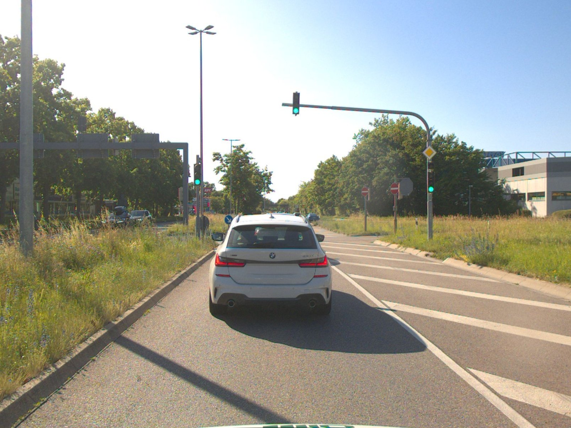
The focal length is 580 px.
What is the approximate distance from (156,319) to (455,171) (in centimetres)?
7241

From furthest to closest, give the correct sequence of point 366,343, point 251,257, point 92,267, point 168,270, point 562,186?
1. point 562,186
2. point 168,270
3. point 92,267
4. point 251,257
5. point 366,343

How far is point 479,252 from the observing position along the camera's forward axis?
54.7 ft

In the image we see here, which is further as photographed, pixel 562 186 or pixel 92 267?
pixel 562 186

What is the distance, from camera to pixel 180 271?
13.4m

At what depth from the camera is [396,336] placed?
723cm

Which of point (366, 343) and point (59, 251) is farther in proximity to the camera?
point (59, 251)

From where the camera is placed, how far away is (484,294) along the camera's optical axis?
11165 mm

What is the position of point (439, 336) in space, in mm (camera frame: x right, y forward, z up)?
(1920, 7235, -1458)

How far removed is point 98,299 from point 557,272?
9.50 metres

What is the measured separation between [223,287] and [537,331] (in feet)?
13.8

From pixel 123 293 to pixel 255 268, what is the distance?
271cm

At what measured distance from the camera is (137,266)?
11296 mm

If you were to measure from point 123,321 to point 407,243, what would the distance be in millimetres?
18674

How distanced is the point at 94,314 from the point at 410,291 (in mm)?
6507

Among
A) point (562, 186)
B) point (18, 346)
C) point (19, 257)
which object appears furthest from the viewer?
point (562, 186)

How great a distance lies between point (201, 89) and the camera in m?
42.6

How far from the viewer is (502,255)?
16073mm

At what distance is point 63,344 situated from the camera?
577 centimetres

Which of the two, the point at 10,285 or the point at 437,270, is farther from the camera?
the point at 437,270

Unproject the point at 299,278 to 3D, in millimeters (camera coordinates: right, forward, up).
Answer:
(187, 7710, -820)

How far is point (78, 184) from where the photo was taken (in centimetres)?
6824

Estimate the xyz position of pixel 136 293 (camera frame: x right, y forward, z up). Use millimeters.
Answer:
(-2430, 9401, -1235)
